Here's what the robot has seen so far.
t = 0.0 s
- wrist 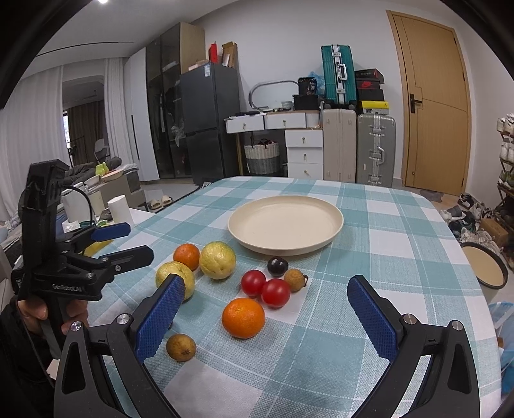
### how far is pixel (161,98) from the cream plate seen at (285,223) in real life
About 2737mm.

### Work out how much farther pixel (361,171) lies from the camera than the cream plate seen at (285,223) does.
It's 1163mm deeper.

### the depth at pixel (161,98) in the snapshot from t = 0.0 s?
Estimated at 1983mm.

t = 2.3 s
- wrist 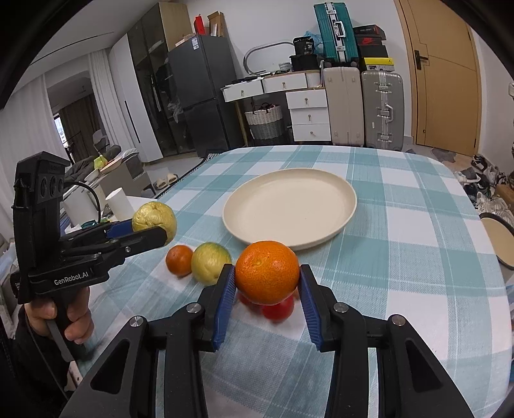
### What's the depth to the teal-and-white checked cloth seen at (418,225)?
The depth is 217mm.

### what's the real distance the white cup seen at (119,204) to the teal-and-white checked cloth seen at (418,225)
777mm

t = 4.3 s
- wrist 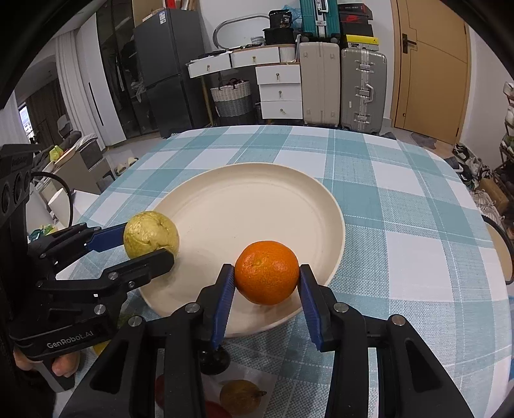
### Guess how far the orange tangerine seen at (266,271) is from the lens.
Its depth is about 105mm.

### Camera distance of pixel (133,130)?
Around 1971mm.

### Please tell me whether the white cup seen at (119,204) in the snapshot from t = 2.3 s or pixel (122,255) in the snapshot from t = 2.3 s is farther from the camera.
The white cup seen at (119,204) in the snapshot from t = 2.3 s is the farther one.

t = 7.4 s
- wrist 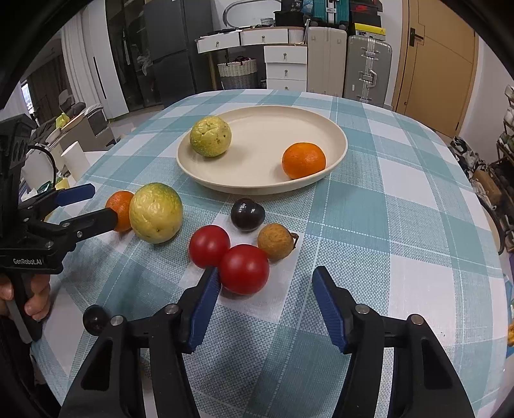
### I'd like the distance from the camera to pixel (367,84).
It's about 1053mm away.

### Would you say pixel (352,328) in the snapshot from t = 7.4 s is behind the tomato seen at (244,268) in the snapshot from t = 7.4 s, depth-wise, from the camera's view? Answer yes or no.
No

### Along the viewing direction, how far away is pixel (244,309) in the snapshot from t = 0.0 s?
Around 163mm.

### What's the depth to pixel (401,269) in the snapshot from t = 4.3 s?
It's about 143mm away.

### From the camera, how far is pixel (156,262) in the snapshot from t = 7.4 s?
The camera is 142mm from pixel (156,262) in the snapshot from t = 7.4 s.

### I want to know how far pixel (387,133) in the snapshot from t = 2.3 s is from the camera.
1240mm or so.

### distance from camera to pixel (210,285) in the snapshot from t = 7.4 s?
Its depth is about 95mm.

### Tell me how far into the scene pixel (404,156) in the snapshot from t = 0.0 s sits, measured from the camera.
I'd say 1647mm.

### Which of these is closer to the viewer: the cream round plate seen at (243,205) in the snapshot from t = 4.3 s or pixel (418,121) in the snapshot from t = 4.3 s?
Closer: the cream round plate seen at (243,205) in the snapshot from t = 4.3 s

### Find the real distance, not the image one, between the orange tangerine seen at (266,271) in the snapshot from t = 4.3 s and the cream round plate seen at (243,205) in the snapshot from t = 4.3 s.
Just about 120mm.

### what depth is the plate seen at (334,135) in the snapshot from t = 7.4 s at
213mm or so.

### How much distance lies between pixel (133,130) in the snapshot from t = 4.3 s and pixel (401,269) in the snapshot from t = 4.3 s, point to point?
That's roughly 2923mm.

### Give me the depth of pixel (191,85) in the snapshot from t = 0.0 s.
About 1679mm from the camera.

